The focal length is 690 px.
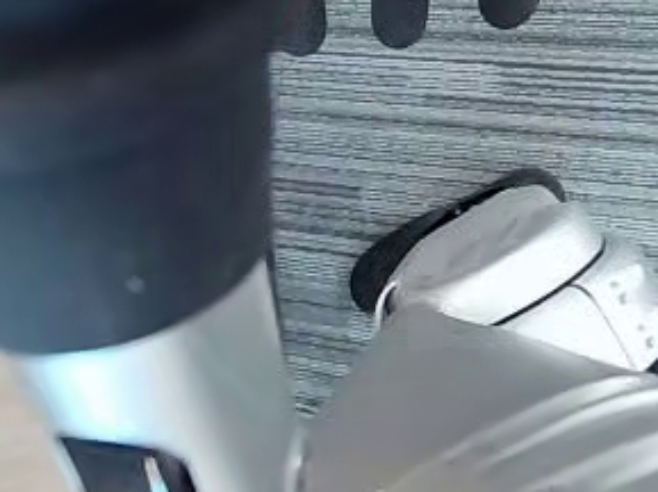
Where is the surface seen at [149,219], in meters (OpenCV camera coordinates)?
(-0.014, -0.002, 0.051)

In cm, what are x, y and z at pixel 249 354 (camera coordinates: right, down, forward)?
(-0.8, 1.0, 6.7)

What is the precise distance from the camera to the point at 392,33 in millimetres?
207

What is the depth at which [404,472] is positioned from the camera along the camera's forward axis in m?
0.152

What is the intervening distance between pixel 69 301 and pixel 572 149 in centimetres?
55.8

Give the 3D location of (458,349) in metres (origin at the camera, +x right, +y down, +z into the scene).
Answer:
(0.038, 0.031, 0.211)

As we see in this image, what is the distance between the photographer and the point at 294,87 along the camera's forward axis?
620 millimetres

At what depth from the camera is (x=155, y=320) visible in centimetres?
5.8

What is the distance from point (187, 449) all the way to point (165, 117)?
0.034m

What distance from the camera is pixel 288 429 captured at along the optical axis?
0.255 feet

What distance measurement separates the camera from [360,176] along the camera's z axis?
605 millimetres

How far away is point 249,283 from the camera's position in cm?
6.3

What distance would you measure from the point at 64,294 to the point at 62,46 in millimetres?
20

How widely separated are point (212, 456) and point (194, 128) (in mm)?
35

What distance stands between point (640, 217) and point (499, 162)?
116 millimetres

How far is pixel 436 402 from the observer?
18.0 cm

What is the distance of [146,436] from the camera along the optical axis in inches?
2.58
